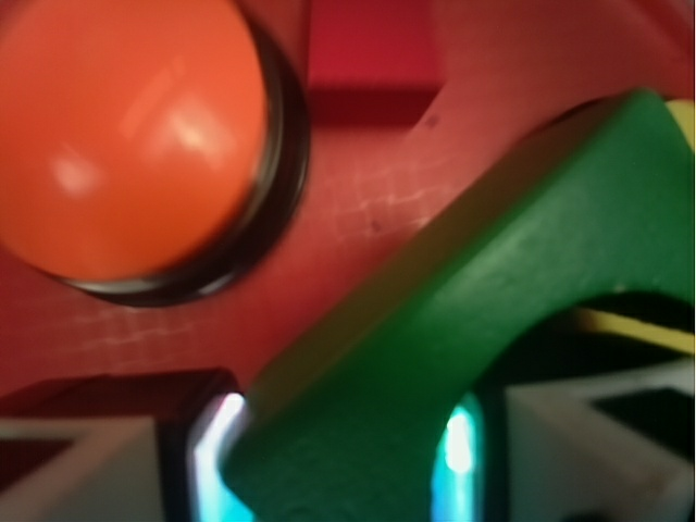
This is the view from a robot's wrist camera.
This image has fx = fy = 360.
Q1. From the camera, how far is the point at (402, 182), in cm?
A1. about 10.6 cm

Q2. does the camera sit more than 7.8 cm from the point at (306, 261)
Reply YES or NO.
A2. YES

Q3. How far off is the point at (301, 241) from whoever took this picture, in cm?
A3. about 10.6 cm

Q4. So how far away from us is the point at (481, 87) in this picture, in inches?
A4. about 4.2 in

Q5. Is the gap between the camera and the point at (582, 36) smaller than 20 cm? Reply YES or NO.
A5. YES

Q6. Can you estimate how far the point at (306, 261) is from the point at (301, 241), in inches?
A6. about 0.2 in

